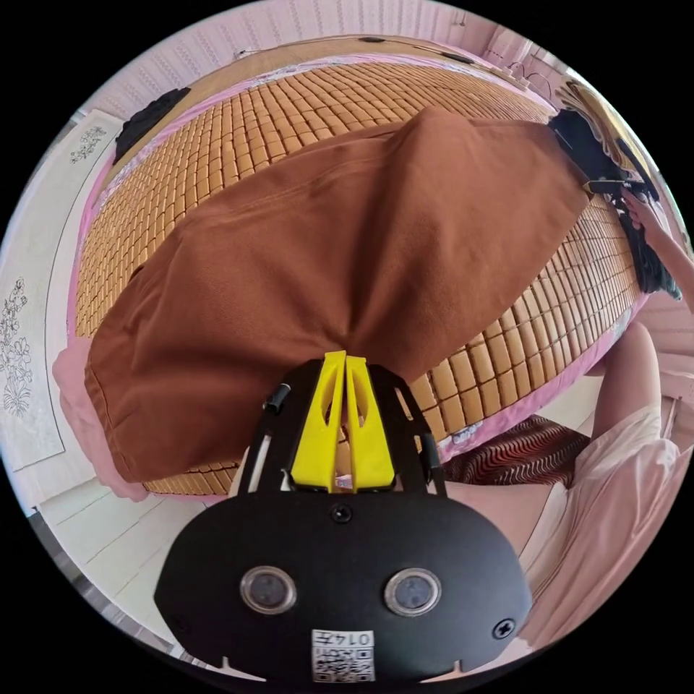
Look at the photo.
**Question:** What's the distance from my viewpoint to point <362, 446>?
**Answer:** ~0.071 metres

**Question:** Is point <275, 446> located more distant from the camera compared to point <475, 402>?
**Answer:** No

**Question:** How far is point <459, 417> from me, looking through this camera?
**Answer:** ~0.203 metres

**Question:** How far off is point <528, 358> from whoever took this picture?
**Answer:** ~0.195 metres

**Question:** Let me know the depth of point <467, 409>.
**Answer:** ~0.202 metres

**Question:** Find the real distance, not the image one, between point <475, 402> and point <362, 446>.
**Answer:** ~0.190 metres

